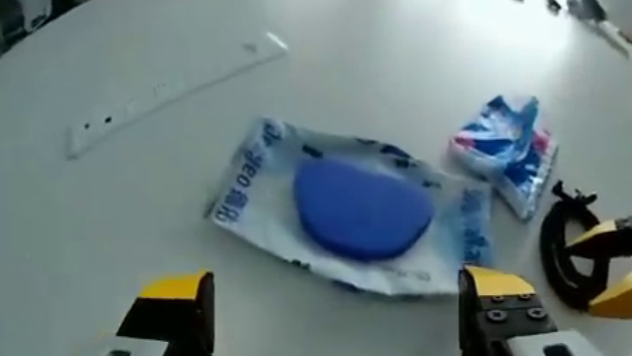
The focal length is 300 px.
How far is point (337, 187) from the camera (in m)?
0.231
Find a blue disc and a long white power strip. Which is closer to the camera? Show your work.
Blue disc: at (363, 215), depth ≈ 21.6 cm
Long white power strip: at (247, 54), depth ≈ 35.4 cm
Comparison: 21.6 < 35.4
Closer: blue disc
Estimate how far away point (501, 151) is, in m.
0.258
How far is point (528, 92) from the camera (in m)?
0.356
